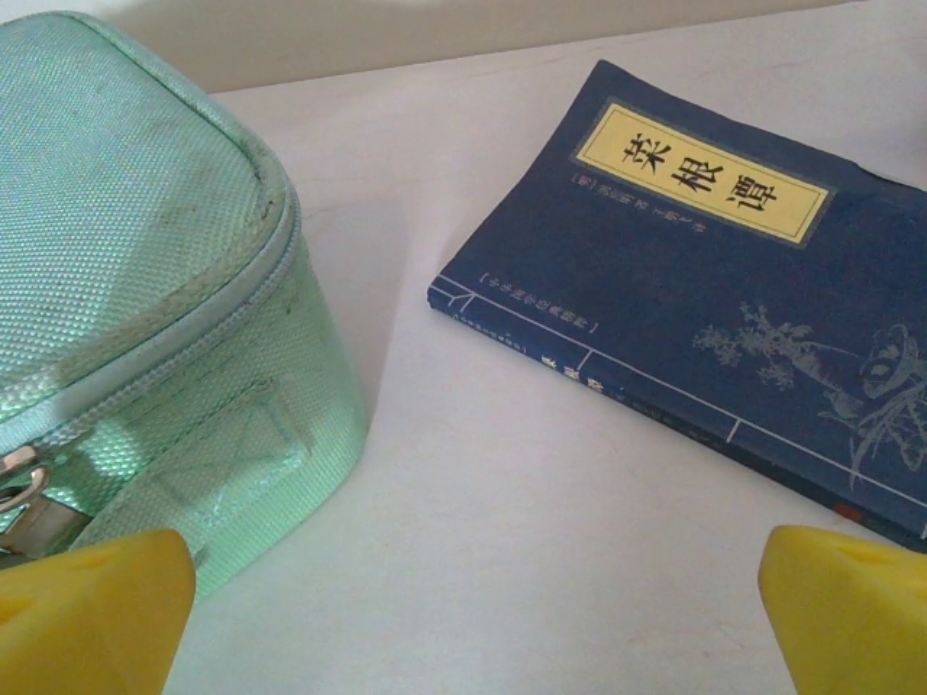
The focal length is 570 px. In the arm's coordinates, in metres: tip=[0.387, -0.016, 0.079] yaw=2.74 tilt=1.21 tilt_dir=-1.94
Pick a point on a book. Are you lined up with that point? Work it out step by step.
Book: pixel (695, 290)
Going straight down, the gripper lands at: (500, 660)
Error right in the picture ~ 0.073 m
Error up in the picture ~ 0.110 m
Picture right, in the arm's axes = (cos(yaw), sin(yaw)) = (cos(2.74), sin(2.74)) = (-0.920, 0.391)
Picture up, in the arm's axes = (-sin(yaw), cos(yaw)) = (-0.391, -0.920)
Move = error right * picture right + error up * picture up = 0.073 * (-0.920, 0.391) + 0.110 * (-0.391, -0.920) = (-0.110, -0.073) m
New position = tip + move = (0.387, -0.016) + (-0.110, -0.073) = (0.277, -0.089) m
Distance to move = sqrt((-0.110)**2 + (-0.073)**2) = 0.132 m
Lined up (within 0.02 m)? 0.132 >= 0.02, so no
